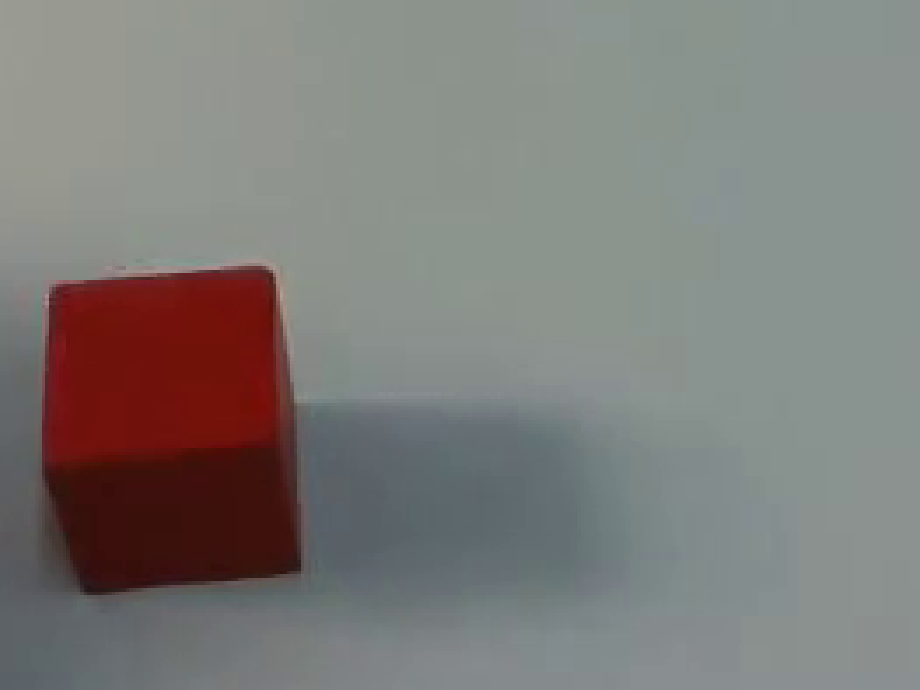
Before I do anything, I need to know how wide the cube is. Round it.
Approx. 2in.
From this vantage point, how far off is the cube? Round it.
Approx. 17in.
